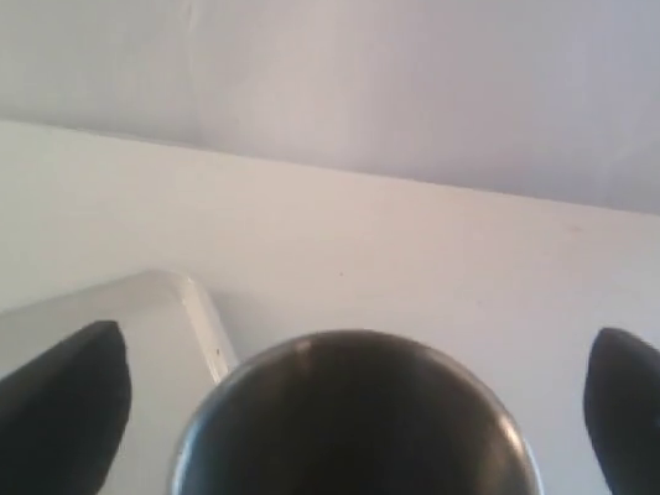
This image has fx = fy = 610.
camera to the spot at (593, 232) distance pls
1: 67.2 cm
2: 41.5 cm
2

How far is the spot at (218, 337) from where the picture was taken?
1: 33.6 cm
2: 62.8 cm
1

Which is the far one, the spot at (515, 369) or the spot at (469, 31)?
1: the spot at (469, 31)
2: the spot at (515, 369)
1

Estimate how far from the lens the spot at (73, 484) is.
1: 16.8 cm
2: 4.5 cm
3: 8.7 cm
4: 2.3 cm
3

Depth to the spot at (422, 199), please.
1: 23.3 cm
2: 44.3 cm
3: 12.3 cm
2

how far away is the spot at (289, 376) from the camera in this shot
1: 16.9 cm
2: 33.6 cm
1

Measure the straight-line distance from the spot at (289, 376) to the spot at (218, 337).
1: 11.6 cm
2: 17.5 cm
2

